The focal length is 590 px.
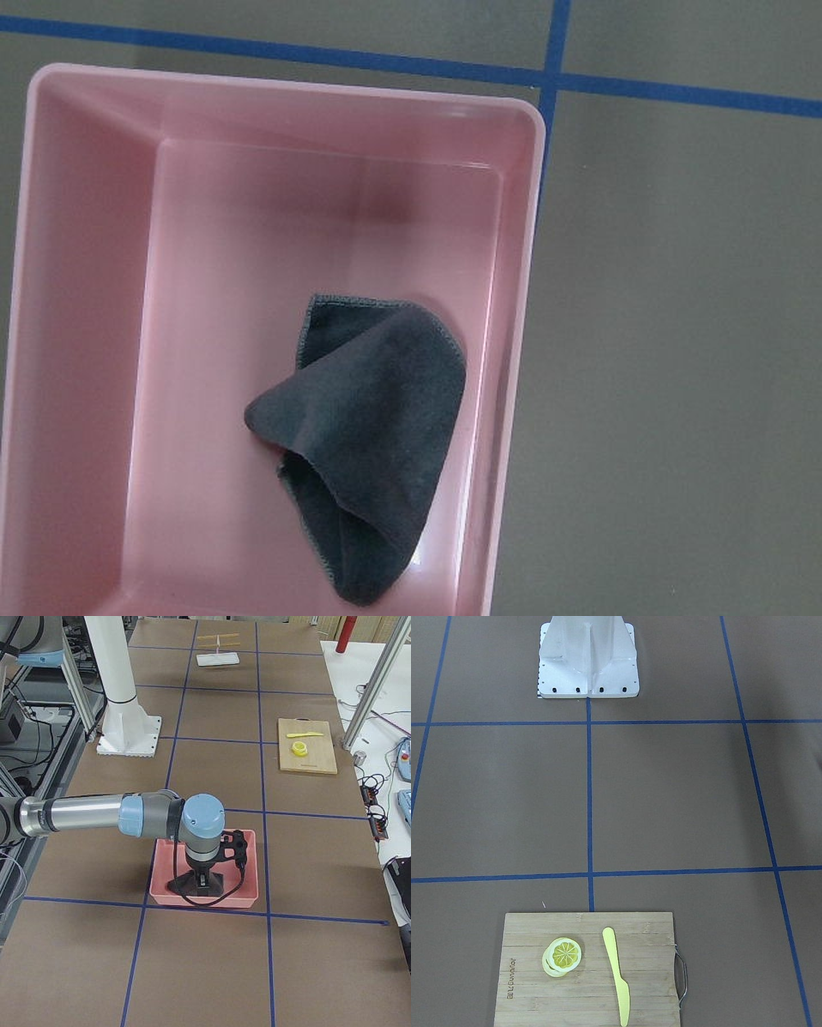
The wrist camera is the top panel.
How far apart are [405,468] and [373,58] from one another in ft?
0.828

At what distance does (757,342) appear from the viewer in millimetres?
358

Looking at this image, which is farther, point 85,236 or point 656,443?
point 656,443

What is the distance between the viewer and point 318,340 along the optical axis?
1.241 ft

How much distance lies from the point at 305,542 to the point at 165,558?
3.76 inches

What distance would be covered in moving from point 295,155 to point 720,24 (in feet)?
0.882

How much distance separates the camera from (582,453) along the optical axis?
0.370 m

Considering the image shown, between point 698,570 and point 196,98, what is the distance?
0.400m

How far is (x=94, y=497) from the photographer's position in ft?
1.189

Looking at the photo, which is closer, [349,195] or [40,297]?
[40,297]

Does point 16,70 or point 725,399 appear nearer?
point 725,399

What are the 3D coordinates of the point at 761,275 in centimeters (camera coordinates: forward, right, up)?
(35.6, 20.9, 1.8)

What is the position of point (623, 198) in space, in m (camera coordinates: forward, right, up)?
(0.361, 0.128, 0.066)

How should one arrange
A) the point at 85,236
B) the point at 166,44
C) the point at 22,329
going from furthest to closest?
the point at 166,44
the point at 85,236
the point at 22,329

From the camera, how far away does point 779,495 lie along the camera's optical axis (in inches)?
14.20

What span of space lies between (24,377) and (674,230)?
0.368 m

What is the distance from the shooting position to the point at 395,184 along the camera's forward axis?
14.58 inches

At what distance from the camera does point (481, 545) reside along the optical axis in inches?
11.99

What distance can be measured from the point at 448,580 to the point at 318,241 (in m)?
0.233

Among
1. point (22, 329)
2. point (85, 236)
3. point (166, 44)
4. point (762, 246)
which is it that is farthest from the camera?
point (166, 44)

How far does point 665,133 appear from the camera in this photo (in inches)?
14.07

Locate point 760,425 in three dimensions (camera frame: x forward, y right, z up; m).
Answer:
(0.360, 0.211, -0.073)

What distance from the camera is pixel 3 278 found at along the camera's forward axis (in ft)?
1.296
